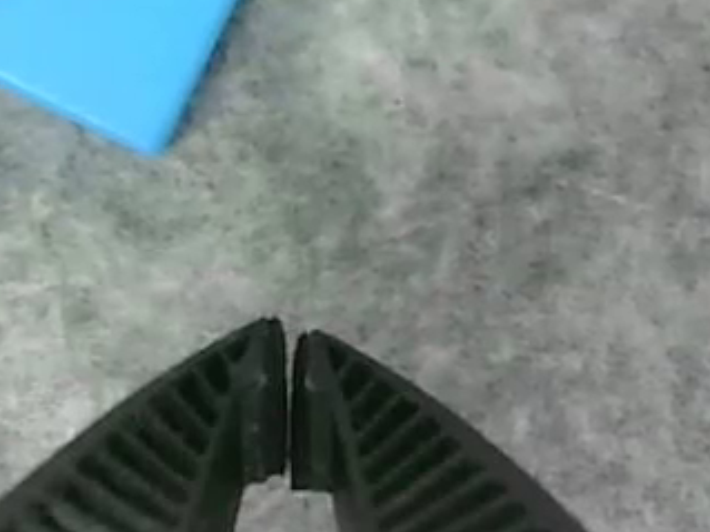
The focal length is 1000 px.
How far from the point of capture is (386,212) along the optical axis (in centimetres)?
13.2

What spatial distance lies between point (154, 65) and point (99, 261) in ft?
0.09

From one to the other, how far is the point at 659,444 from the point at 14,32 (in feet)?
0.33

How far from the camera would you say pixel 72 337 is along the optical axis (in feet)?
0.44

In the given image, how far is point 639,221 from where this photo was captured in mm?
135

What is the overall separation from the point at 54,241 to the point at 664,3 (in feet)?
0.28

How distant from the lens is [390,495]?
10.1cm

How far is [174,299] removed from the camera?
13.3cm

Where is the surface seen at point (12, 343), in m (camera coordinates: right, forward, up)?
(-0.045, 0.133, -0.010)

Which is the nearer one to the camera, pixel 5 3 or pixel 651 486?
pixel 5 3

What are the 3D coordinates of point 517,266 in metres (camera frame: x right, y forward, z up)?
(0.022, 0.134, 0.000)

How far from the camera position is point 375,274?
0.13 metres

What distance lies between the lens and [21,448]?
0.443ft

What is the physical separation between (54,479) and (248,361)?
2.7 centimetres

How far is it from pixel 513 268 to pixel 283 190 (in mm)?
32

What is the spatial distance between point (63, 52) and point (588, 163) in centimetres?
6.9

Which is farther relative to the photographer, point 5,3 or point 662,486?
point 662,486

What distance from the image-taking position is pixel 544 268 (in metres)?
0.14

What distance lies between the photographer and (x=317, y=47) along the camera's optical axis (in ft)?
0.42

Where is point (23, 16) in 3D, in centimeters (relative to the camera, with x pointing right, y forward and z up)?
(-4.0, 12.0, 3.0)
